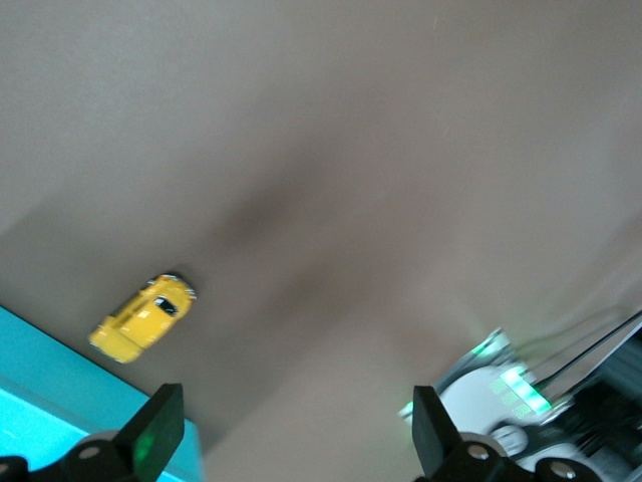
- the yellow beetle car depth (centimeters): 37.7
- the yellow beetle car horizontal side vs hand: left
